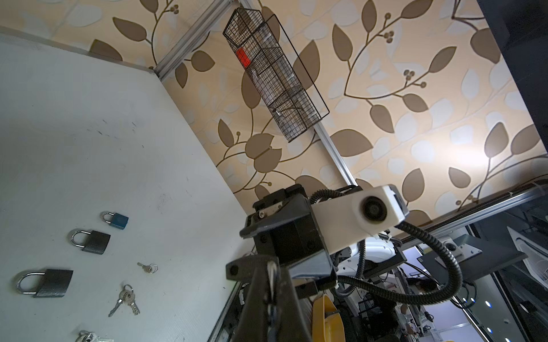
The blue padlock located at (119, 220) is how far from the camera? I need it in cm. 37 cm.
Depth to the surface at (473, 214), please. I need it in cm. 63 cm.
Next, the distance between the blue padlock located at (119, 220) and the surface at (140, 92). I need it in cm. 42 cm.
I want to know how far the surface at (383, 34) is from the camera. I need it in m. 0.60 m.
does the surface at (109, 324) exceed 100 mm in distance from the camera Yes.
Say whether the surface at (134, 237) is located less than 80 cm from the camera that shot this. Yes.
